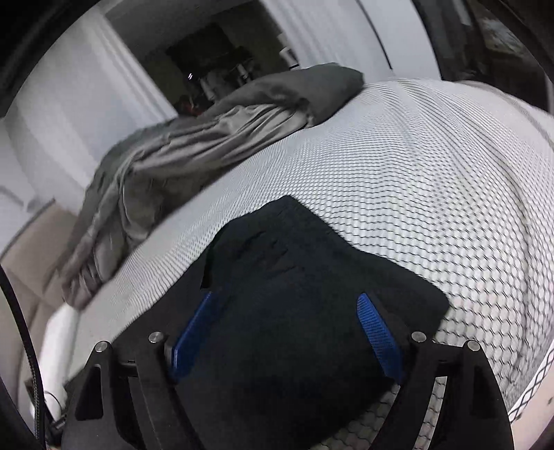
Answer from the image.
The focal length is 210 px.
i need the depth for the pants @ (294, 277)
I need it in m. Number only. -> 0.195
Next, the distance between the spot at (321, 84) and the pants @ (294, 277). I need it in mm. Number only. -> 542
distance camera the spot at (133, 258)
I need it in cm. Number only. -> 55.6
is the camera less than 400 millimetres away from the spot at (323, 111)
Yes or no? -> no
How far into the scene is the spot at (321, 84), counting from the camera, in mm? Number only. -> 473
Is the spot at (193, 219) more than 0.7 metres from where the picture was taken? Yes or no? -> no
